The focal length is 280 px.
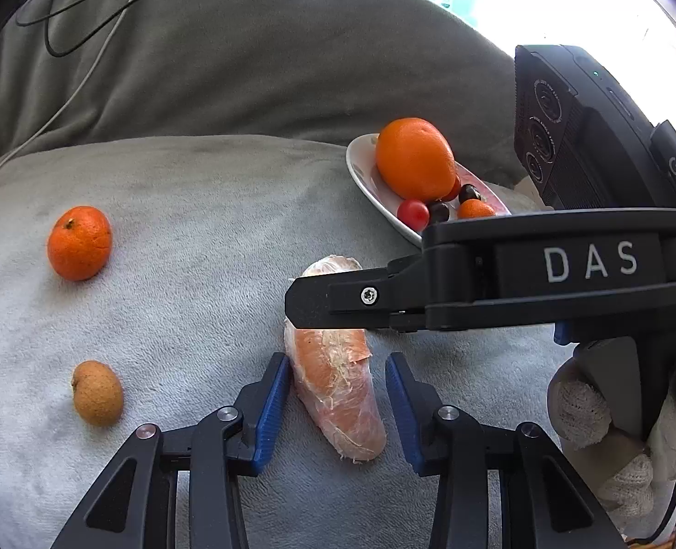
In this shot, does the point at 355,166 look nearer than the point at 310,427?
No

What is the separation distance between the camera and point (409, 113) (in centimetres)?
28.6

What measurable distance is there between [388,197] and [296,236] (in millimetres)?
90

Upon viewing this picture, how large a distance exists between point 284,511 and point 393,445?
2.26 inches

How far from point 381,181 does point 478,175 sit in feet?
0.85

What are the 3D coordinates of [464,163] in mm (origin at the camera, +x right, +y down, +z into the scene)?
(185, -164, 363)

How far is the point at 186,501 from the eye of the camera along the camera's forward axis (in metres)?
0.07

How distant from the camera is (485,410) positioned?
134mm

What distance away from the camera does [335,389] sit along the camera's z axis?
0.10m

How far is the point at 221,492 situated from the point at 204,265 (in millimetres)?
115

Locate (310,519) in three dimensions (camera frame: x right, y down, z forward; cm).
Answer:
(-1.1, 9.6, 8.0)

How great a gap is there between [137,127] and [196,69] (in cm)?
8.2

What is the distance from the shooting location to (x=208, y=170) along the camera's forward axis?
181mm

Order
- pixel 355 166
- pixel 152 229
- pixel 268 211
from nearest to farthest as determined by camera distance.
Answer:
pixel 152 229, pixel 268 211, pixel 355 166

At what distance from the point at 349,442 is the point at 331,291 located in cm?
6.0

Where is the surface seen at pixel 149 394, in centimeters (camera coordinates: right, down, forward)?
(-7.9, 4.9, 9.2)

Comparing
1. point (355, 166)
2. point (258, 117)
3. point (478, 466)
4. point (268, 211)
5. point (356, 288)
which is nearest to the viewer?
point (478, 466)

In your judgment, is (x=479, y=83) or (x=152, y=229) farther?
(x=479, y=83)

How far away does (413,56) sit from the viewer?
0.736 feet

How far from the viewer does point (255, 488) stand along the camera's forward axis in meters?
0.08

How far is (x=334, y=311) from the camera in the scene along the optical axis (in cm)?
8.8

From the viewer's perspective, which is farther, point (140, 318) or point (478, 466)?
point (140, 318)

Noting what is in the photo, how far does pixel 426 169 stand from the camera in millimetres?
199
